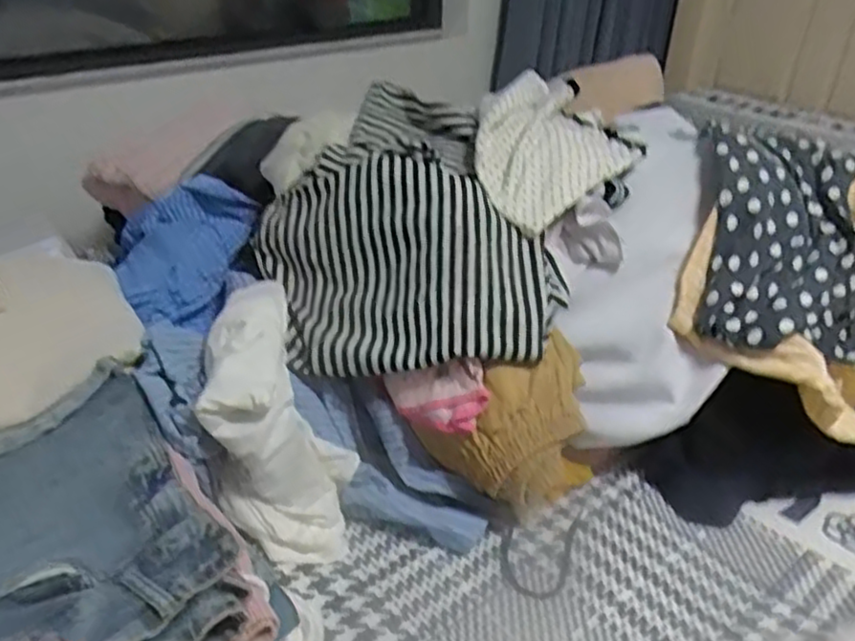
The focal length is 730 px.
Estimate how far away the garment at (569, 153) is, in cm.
86.8
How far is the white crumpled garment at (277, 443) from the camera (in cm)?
70.4
